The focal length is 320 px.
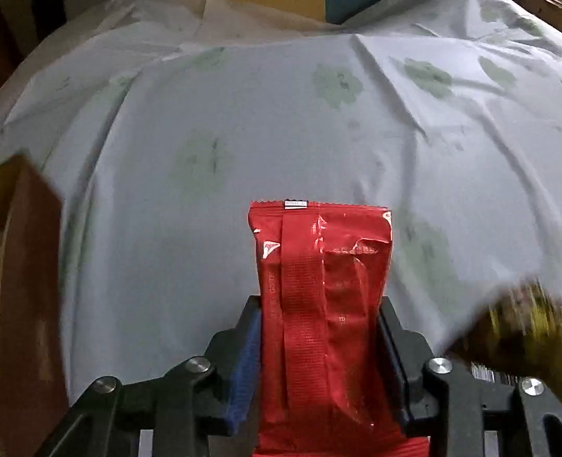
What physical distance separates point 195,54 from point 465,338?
13.79 inches

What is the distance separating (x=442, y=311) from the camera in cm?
14.6

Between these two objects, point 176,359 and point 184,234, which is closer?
point 176,359

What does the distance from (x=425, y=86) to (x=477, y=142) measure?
0.254 feet

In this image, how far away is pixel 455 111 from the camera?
228 millimetres

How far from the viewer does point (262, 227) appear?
12.3 cm

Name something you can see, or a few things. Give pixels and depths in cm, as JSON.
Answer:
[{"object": "red packet", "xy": [326, 296], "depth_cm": 10.6}]

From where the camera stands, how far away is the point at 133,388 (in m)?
0.076

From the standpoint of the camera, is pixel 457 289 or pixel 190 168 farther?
pixel 190 168

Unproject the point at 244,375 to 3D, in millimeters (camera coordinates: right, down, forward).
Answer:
(-11, 41, 83)

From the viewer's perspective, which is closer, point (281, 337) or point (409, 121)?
point (281, 337)

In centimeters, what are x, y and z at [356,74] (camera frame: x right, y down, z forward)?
(6.6, -14.0, 26.2)

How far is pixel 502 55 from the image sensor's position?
28.2 centimetres

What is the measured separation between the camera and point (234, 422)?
0.069m

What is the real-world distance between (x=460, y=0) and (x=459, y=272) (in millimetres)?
755

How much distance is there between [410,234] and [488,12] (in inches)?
26.66

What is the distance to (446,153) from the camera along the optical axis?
0.203 metres

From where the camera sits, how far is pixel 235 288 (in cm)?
16.3
